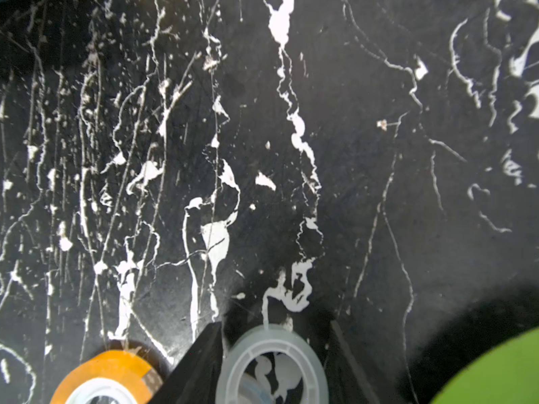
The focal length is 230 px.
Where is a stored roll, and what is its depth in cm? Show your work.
Location: (116, 375)
Edge pixels: (66, 377), (159, 377)
Span in pixels = 159 - 66 = 93 px
True span ~ 4.1 cm
Distance from the camera = focal length * true span / span in pixels = 230 * 4.1 / 93 = 10.1 cm
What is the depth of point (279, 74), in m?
0.113
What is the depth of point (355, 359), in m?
0.071
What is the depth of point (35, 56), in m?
0.131
